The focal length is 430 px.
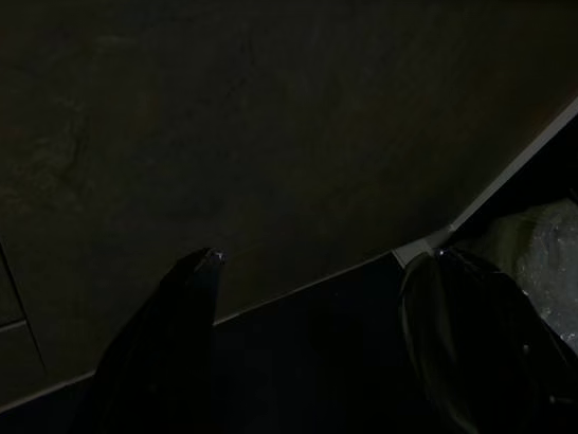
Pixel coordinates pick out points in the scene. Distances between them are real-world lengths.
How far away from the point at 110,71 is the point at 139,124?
5.5 cm

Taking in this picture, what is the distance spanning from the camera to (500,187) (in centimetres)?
93.7

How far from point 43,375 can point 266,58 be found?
0.532 meters

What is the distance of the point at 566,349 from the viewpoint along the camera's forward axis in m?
0.071

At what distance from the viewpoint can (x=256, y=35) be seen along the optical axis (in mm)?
324

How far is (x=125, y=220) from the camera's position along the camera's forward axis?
0.425 metres

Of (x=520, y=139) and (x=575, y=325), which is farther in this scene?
(x=520, y=139)

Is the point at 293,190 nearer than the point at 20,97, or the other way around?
the point at 20,97

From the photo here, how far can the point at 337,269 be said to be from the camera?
0.882m

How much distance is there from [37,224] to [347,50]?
0.310 metres

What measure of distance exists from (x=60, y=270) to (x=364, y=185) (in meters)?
0.398

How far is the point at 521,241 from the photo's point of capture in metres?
0.730

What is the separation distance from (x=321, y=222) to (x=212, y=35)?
38.8 cm

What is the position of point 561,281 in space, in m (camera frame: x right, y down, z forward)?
(0.416, 0.098, 0.645)

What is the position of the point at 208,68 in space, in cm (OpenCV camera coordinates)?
(-6.1, -11.3, 32.7)

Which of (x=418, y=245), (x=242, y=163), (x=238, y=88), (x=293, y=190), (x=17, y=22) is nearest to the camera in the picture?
(x=17, y=22)

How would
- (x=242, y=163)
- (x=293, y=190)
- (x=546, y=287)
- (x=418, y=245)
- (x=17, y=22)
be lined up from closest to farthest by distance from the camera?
(x=17, y=22) → (x=242, y=163) → (x=293, y=190) → (x=546, y=287) → (x=418, y=245)

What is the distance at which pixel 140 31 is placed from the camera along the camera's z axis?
10.93 inches

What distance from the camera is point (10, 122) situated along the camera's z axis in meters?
0.286

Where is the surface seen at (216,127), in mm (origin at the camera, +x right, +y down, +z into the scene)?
(-64, -79, 383)

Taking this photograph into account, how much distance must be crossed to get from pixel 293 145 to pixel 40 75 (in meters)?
0.247

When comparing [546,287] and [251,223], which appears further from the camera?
[546,287]

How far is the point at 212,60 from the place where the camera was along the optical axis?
0.324m
